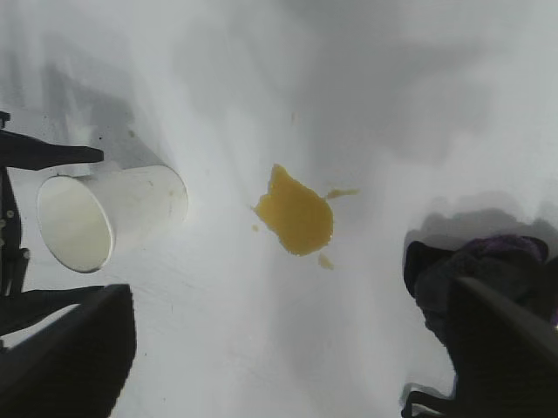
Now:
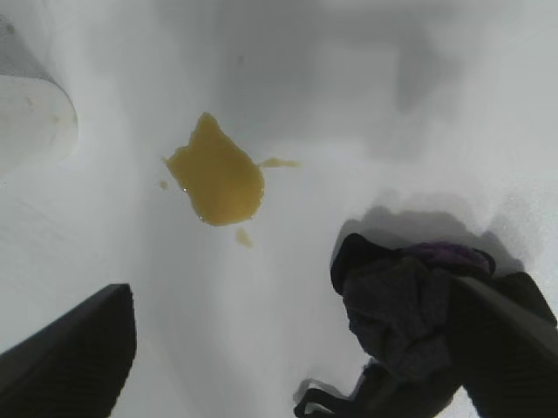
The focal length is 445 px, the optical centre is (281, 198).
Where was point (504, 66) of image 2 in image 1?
[513, 71]
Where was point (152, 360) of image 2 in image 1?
[272, 380]
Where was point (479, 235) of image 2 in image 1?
[529, 223]
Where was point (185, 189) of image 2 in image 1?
[272, 229]
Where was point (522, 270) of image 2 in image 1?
out of view
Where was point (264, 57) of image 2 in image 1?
[312, 111]
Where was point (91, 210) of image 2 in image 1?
[206, 258]
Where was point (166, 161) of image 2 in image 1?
[253, 209]
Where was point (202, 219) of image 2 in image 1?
[289, 252]
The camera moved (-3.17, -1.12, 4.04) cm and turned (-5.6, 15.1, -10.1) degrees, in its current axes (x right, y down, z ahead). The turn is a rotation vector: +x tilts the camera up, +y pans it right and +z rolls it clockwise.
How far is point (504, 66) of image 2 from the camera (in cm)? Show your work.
Match in image 1: (513, 71)
Lens distortion: small
With the camera's turn undone = (513, 71) rotated by (5.6, -15.1, 10.1) degrees = (404, 68)
Parallax in x = 404 − 504 = -100 px
Pixels from centre = 404 − 281 = 123 px
Depth = (focal length × move right − pixels from centre × move ahead) / parallax = (445 × (-3.17) − 123 × 4.04) / (-100) = (-1410.65 − 496.92) / (-100) = -1907.57 / (-100) = 19.1 cm
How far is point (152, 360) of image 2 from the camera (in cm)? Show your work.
Match in image 1: (272, 380)
Lens distortion: small
With the camera's turn undone = (272, 380) rotated by (5.6, -15.1, 10.1) degrees = (125, 324)
Parallax in y = 324 − 360 = -36 px
Pixels from centre = 324 − 198 = 126 px
Depth = (focal length × move down − pixels from centre × move ahead) / parallax = (445 × (-1.12) − 126 × 4.04) / (-36) = (-498.4 − 509.04) / (-36) = -1007.44 / (-36) = 28.0 cm
